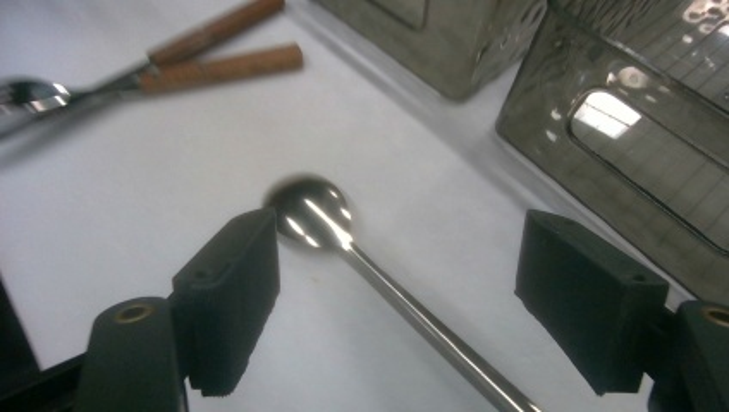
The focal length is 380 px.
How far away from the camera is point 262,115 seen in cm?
22.2

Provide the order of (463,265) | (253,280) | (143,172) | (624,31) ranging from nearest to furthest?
1. (253,280)
2. (463,265)
3. (143,172)
4. (624,31)

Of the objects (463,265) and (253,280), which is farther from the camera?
(463,265)

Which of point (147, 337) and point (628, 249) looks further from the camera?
point (628, 249)

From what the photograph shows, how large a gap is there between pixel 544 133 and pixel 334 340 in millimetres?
139

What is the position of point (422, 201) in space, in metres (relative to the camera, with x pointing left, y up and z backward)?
(-0.030, 0.002, -0.194)

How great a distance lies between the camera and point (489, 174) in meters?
0.20

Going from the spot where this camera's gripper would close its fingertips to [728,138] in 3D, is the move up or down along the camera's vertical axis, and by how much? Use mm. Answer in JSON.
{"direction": "up", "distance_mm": 29}

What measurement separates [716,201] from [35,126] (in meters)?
0.37

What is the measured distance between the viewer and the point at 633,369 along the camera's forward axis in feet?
0.23

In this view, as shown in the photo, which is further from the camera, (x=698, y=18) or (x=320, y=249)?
(x=698, y=18)

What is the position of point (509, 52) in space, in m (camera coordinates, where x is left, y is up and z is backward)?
(-0.085, 0.090, -0.217)

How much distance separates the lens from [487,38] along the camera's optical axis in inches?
7.33

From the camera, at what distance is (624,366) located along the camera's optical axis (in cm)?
7.0

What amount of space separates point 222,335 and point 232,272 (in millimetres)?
11

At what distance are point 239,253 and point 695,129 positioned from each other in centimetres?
15.2

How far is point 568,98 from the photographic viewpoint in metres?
0.16

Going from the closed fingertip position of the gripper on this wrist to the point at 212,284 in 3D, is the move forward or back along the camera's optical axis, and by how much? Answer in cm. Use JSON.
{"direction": "back", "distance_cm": 4.7}

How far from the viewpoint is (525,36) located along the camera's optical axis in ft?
0.71

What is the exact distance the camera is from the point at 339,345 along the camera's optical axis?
161mm

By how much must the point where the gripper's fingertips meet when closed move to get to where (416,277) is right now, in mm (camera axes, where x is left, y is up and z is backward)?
(-16, -27, -63)

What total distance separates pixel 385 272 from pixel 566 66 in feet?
0.38

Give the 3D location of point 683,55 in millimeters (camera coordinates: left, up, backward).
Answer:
(-209, 98, -243)

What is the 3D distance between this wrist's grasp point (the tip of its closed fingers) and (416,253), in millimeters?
72

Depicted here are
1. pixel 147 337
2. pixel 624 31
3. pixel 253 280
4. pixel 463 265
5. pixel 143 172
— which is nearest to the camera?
pixel 147 337

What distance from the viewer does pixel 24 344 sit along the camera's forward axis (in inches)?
6.39

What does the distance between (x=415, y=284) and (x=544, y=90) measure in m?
0.11
